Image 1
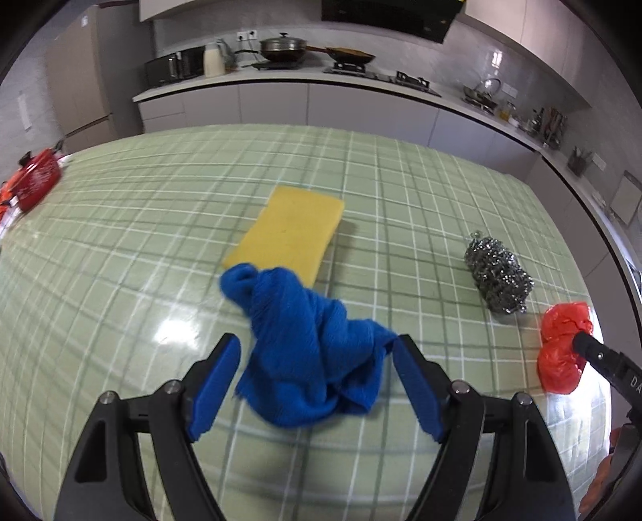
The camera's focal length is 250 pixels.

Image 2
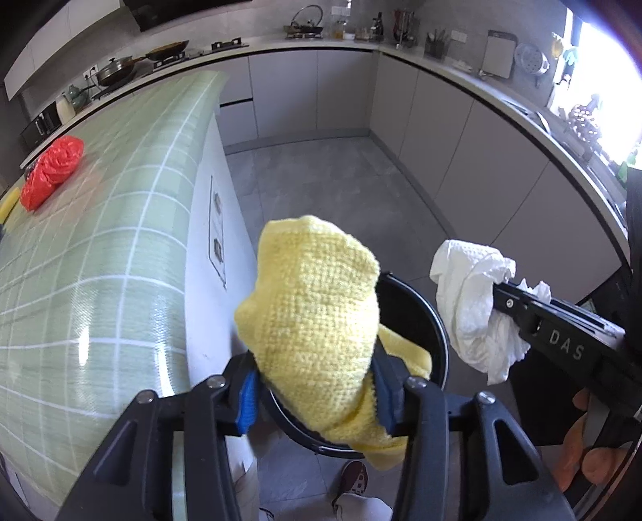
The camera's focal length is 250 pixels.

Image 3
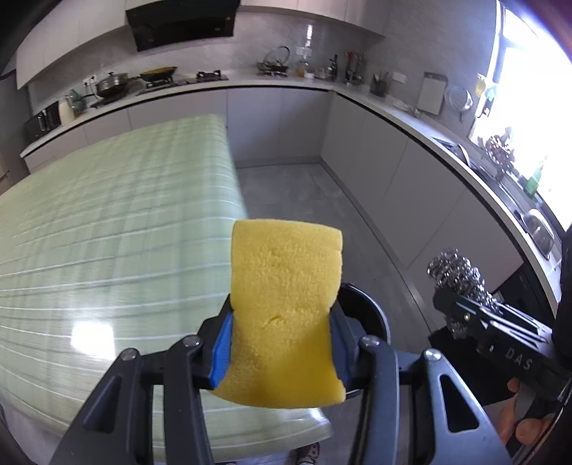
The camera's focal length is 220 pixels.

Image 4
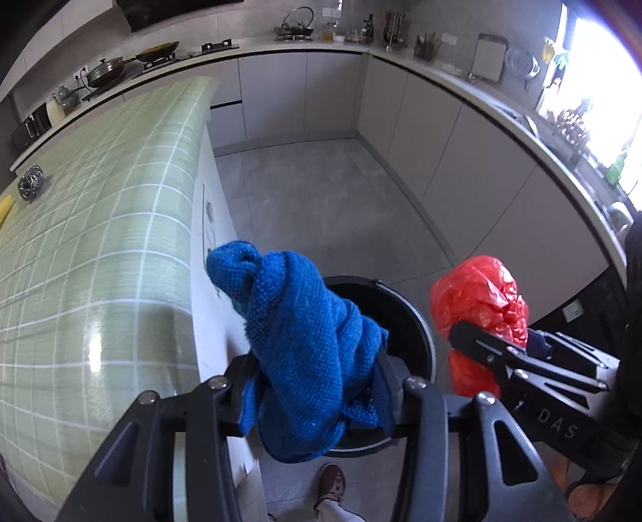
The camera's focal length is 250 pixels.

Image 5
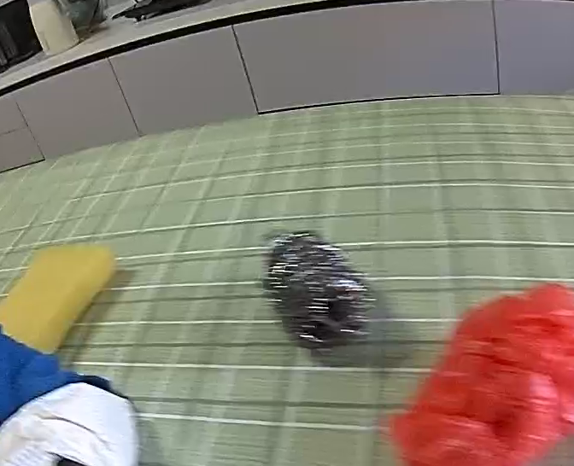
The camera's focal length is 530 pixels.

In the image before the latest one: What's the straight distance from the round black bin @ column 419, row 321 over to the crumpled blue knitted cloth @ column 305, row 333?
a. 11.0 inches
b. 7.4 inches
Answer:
a
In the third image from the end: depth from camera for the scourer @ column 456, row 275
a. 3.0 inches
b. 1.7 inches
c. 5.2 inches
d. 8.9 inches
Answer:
c
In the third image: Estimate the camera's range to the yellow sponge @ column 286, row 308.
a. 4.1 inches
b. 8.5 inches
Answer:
a
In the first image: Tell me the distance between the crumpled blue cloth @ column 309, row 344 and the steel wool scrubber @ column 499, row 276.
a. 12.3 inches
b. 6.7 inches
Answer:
b
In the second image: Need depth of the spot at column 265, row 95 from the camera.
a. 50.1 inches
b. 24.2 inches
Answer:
a
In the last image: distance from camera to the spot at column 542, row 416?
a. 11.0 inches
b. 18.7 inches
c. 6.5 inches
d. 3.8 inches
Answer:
c
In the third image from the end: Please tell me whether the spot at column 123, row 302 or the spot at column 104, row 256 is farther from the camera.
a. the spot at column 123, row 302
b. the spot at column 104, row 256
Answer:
b
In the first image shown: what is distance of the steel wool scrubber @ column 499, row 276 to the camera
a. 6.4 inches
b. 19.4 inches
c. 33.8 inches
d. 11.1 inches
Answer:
a
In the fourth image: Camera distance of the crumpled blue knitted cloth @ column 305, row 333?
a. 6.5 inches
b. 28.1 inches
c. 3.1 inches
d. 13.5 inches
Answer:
c
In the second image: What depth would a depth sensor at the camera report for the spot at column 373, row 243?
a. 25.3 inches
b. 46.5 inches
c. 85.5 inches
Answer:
b
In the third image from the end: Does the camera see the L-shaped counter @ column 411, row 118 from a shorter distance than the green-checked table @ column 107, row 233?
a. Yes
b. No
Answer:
b
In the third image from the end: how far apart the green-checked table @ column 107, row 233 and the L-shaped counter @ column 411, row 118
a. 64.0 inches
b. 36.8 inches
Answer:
a
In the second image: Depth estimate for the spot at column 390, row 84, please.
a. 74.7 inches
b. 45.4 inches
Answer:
b
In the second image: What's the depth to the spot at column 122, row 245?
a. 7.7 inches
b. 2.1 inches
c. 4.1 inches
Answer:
c
